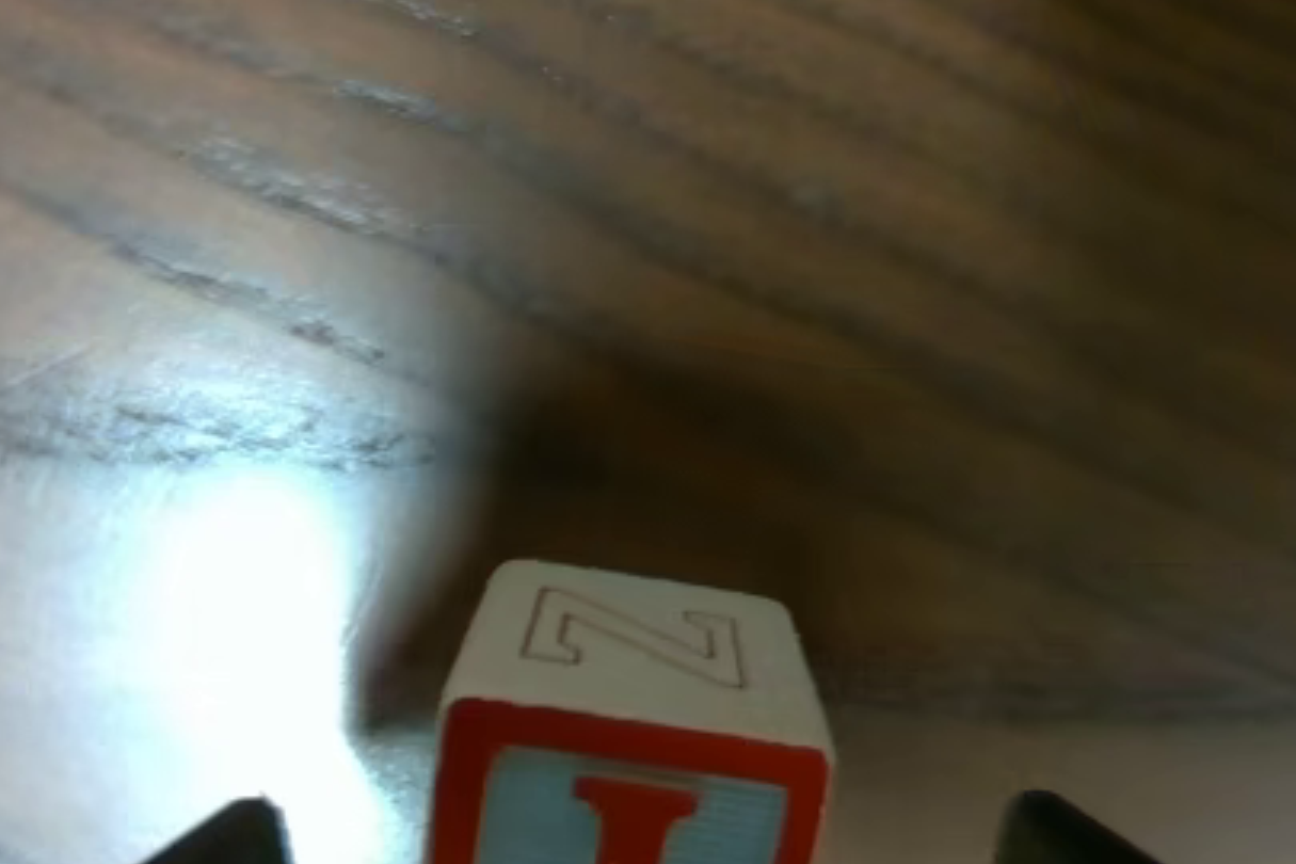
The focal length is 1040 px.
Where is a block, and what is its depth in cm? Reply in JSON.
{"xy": [635, 744], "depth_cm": 7.9}
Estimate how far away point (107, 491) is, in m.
0.106
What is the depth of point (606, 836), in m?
0.081
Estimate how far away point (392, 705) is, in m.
0.112
